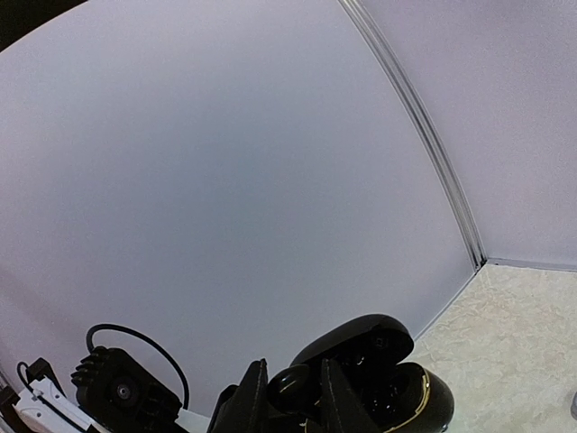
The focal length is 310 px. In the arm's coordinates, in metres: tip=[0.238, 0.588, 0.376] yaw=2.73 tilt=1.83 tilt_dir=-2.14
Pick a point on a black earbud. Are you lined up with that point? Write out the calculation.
Black earbud: pixel (287, 387)
Where the gripper would land if lowered vertically: (293, 373)
Offset right in the picture ≈ -0.002 m
Offset up in the picture ≈ -0.008 m
Picture right, in the arm's axes = (cos(yaw), sin(yaw)) = (cos(2.73), sin(2.73)) = (-0.916, 0.400)
Picture up, in the arm's axes = (-sin(yaw), cos(yaw)) = (-0.400, -0.916)
Move = offset right × picture right + offset up × picture up = -0.002 × (-0.916, 0.400) + (-0.008) × (-0.400, -0.916) = (0.005, 0.007) m
New position = tip + move = (0.238, 0.588) + (0.005, 0.007) = (0.243, 0.595) m
Length of the move = √(0.005² + 0.007²) = 0.009 m
Lined up (within 0.02 m)? 0.009 < 0.02, so yes
